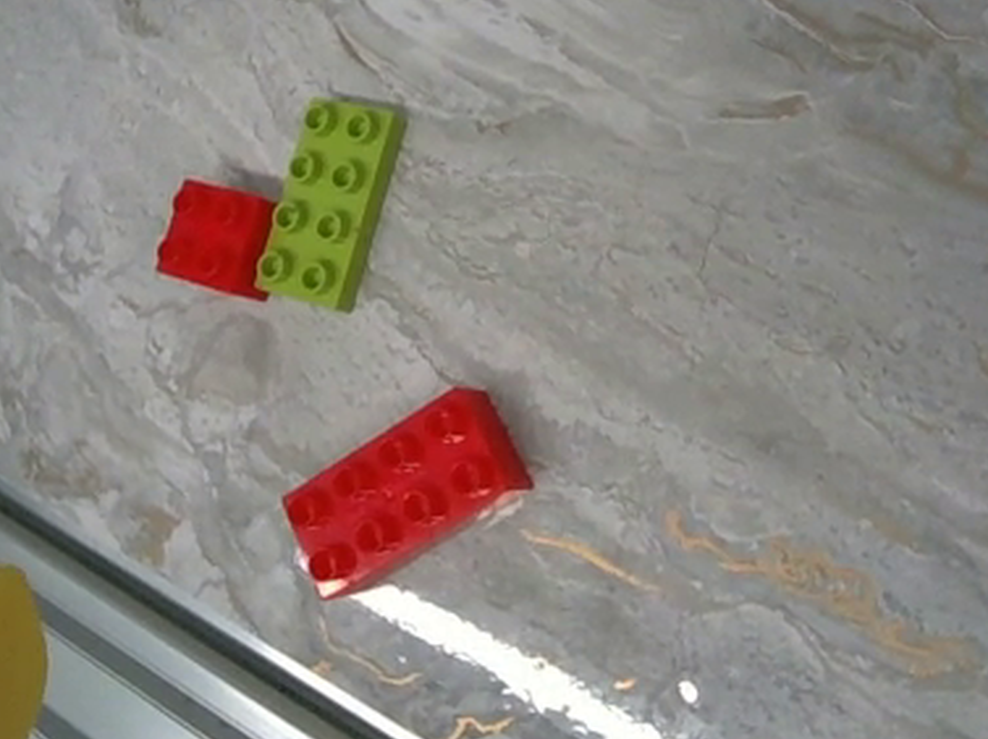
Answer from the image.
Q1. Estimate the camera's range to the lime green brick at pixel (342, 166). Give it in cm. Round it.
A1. Its depth is about 31 cm.

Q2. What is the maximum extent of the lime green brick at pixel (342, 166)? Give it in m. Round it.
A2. Estimated 0.06 m.

